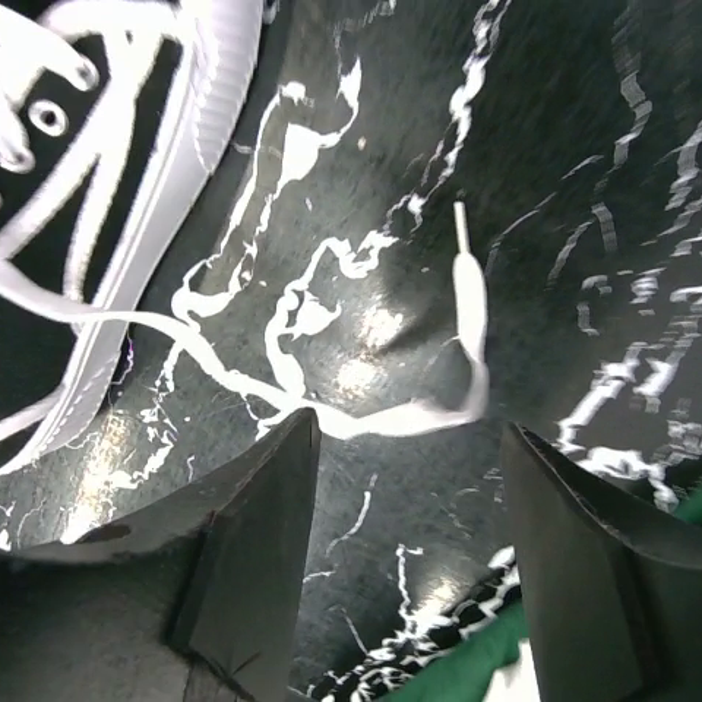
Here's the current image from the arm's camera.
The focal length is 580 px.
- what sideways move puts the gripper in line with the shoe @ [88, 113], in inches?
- Left 4 in.
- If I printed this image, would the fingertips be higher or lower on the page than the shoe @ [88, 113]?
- Lower.
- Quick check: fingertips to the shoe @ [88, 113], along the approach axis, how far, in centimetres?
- 8 cm.
